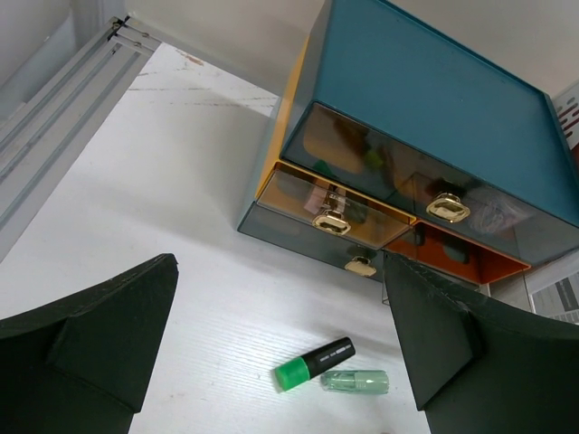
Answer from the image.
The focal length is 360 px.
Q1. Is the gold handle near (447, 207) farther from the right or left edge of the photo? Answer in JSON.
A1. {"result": "left"}

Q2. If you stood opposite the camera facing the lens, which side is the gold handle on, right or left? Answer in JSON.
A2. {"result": "left"}

